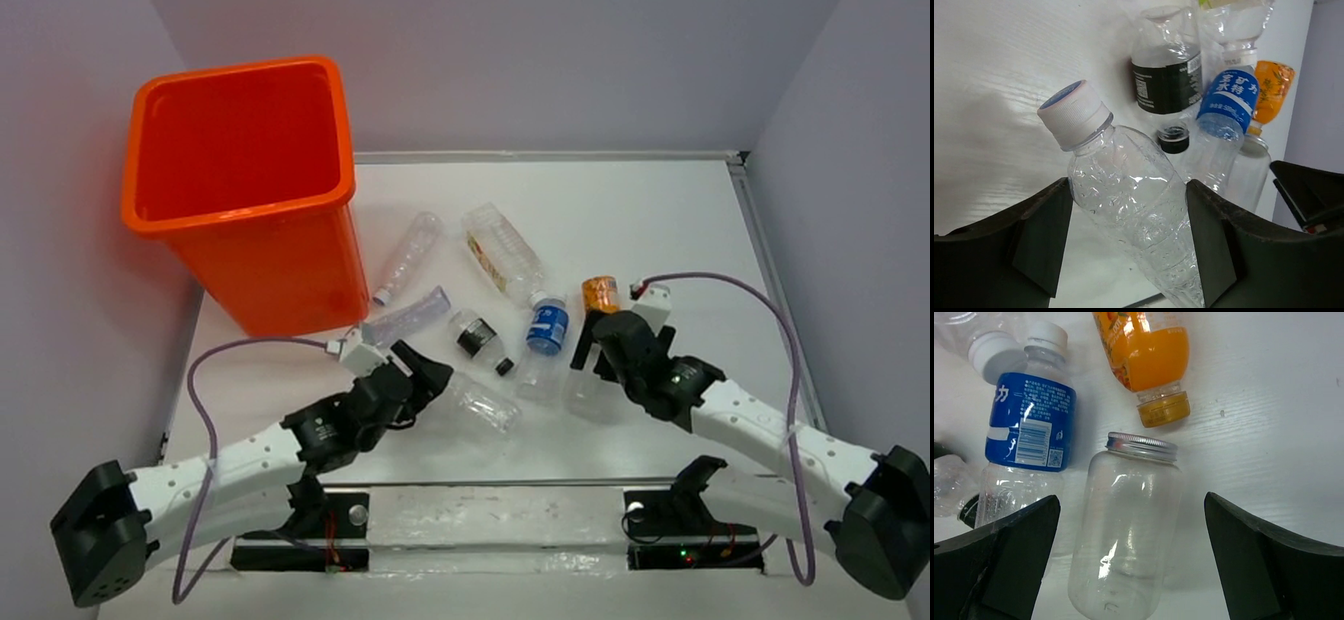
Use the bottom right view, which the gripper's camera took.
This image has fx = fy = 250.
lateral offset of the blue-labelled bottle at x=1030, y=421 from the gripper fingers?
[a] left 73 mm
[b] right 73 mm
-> a
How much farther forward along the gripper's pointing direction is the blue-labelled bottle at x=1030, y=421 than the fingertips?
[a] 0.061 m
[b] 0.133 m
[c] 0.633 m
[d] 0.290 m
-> a
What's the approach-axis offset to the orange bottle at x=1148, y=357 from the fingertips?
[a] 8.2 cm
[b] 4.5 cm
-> a
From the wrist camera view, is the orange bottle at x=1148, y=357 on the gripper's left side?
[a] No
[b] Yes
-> a
